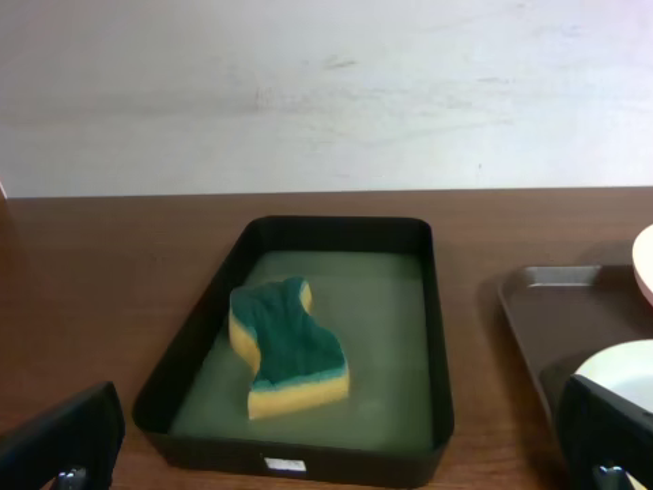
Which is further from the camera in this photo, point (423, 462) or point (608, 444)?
point (423, 462)

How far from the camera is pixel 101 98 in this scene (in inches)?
23.17

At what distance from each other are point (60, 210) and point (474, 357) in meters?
0.57

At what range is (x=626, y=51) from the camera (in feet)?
1.66

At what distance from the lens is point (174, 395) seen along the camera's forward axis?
0.30 m

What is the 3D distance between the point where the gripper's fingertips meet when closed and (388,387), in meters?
0.23

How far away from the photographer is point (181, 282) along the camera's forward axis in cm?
44.7

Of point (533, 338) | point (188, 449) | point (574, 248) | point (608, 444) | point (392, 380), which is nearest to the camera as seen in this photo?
point (608, 444)

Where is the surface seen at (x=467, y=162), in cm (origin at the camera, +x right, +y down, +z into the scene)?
(18.9, -11.1, 58.7)

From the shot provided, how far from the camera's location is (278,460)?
24.2 centimetres

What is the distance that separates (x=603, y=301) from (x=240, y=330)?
1.019 ft

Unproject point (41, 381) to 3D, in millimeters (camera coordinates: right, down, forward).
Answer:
(-216, 104, 340)

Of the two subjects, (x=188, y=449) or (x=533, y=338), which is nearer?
(x=188, y=449)

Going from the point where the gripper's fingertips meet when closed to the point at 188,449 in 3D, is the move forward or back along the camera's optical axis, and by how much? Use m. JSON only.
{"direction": "forward", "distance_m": 0.155}

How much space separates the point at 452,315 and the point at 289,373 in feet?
0.52

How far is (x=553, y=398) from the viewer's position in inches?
11.54

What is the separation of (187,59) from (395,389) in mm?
470

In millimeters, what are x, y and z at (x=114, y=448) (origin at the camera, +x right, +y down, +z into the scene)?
(-44, 43, 93)

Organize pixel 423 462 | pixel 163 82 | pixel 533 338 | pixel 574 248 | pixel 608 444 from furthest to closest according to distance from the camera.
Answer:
1. pixel 163 82
2. pixel 574 248
3. pixel 533 338
4. pixel 423 462
5. pixel 608 444

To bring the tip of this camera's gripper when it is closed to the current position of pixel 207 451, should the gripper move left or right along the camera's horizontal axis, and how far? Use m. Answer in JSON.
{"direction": "left", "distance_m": 0.069}

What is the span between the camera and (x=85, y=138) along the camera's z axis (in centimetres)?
61.7

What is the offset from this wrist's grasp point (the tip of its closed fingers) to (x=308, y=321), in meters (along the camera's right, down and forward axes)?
(-0.016, 0.023, 0.236)

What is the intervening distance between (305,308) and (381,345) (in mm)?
69

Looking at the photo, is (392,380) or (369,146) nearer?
(392,380)

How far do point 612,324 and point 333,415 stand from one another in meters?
0.24

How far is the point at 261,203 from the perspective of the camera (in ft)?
1.97

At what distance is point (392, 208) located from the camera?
561 millimetres
